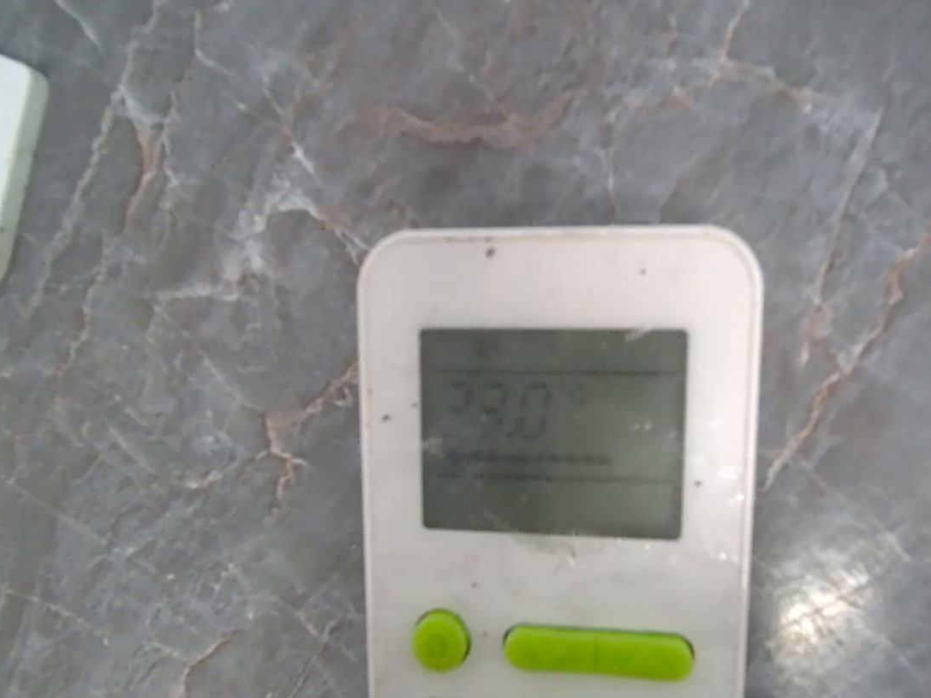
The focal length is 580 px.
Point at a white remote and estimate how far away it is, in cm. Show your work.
Position in the image: (563, 354)
Edges: (367, 599), (747, 599)
Size in pixels = 747 − 367 = 380 px
True size ≈ 5.3 cm
Distance from the camera = focal length × true size / size in pixels = 580 × 5.3 / 380 = 8.1 cm
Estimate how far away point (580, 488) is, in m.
0.077
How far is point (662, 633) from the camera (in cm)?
7.8
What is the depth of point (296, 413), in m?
0.100
